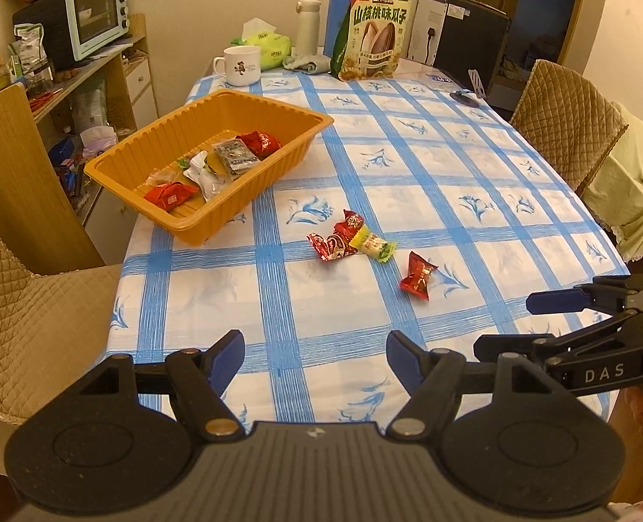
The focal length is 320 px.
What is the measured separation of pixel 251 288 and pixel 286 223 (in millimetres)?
96

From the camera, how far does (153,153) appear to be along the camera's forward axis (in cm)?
38.6

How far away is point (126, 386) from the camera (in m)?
0.068

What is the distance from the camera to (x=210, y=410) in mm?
65

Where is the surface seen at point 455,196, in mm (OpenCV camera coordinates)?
(197, -93, 431)

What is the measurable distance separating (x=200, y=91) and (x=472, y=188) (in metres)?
0.590

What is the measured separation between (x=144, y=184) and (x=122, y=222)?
0.791 meters

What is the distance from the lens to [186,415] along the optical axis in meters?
0.064

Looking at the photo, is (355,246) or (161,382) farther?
(355,246)

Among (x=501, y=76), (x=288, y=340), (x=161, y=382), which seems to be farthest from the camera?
(x=501, y=76)

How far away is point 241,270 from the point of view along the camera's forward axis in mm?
316

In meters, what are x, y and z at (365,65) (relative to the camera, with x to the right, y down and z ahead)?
(0.109, -0.483, 0.674)

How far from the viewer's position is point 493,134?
608mm

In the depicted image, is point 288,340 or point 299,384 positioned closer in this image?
point 299,384

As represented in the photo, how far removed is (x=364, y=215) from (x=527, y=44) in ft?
15.511

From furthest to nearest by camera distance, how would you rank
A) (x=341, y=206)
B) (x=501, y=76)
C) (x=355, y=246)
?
(x=501, y=76) > (x=341, y=206) > (x=355, y=246)

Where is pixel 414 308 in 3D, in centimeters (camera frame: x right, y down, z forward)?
(9.3, 4.7, 30.6)

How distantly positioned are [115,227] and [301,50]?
850 millimetres

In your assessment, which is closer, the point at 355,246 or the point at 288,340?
the point at 288,340

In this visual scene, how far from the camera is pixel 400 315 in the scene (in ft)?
0.984

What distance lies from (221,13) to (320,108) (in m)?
0.996

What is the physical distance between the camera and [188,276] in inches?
11.99

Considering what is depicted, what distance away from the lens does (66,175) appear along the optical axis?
2.274 ft
